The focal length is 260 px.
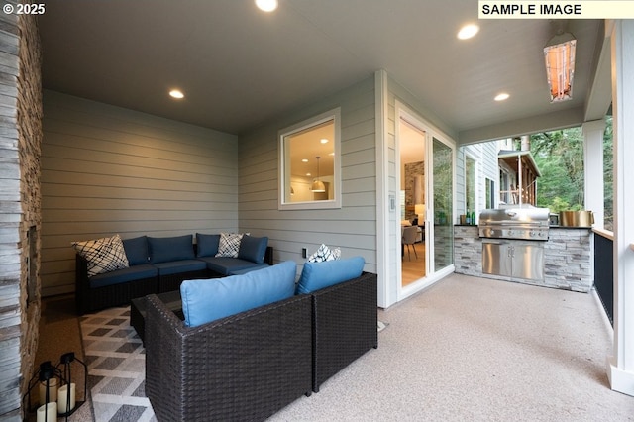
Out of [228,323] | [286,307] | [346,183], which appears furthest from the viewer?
[346,183]

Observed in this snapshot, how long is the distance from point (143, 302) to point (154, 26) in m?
2.51

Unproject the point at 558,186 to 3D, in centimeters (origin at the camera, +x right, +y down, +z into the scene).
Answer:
(874, -88, 930)

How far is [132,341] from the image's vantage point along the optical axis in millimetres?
2311

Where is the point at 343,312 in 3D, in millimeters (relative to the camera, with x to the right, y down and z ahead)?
(185, 717, 1814)

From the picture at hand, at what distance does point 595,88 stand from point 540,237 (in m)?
2.05

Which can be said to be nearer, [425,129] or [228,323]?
[228,323]

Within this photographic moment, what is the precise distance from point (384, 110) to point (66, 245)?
182 inches

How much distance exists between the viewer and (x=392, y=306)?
10.2 ft

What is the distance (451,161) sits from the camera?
16.1 feet

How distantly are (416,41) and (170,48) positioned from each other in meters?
2.46

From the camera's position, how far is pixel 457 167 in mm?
5074

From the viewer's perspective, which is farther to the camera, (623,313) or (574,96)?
(574,96)

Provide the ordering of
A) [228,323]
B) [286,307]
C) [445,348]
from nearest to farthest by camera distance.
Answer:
[228,323] < [286,307] < [445,348]

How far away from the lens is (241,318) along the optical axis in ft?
4.16

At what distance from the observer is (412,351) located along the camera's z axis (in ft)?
6.93

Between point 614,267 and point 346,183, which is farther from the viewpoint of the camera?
point 346,183

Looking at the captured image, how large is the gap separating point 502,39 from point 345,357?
3.20 m

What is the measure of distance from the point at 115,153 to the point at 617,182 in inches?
219

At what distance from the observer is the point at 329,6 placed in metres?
2.10

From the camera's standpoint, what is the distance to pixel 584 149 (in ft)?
12.6

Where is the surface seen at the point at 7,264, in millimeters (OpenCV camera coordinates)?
(-1584, 276, 1314)

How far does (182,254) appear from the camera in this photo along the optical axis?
4074 millimetres
